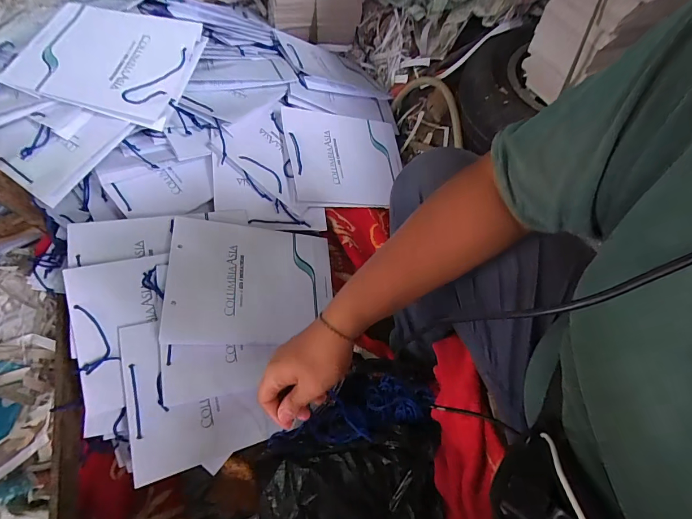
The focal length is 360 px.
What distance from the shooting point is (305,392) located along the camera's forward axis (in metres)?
0.39

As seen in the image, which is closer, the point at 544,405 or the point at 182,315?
the point at 544,405

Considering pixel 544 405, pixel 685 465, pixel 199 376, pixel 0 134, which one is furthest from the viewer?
pixel 0 134

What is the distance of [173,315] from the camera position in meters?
0.66

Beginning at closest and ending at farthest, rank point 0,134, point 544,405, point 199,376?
point 544,405 < point 199,376 < point 0,134

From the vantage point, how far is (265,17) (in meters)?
1.32

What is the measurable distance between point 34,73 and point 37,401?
0.67 metres

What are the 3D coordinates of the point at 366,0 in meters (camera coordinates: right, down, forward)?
(0.067, -0.843, 1.173)

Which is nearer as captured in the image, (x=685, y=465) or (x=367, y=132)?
(x=685, y=465)

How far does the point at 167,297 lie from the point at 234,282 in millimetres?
125

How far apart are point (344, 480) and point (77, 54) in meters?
0.99

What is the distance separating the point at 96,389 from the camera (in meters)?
0.60

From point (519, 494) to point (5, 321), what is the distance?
104.0 cm

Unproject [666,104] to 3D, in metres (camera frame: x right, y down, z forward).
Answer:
(0.186, -0.089, 0.209)

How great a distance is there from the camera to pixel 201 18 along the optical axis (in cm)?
87.2

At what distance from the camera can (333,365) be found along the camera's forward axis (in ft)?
1.26

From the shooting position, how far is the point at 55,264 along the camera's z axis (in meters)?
0.76

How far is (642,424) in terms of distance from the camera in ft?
0.77

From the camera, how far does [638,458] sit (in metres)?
0.24

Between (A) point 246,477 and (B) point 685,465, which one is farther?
(A) point 246,477

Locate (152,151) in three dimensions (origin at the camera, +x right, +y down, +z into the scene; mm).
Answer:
(-423, -235, 789)

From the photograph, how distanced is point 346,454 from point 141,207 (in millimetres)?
653

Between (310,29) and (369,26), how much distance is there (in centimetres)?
19.1
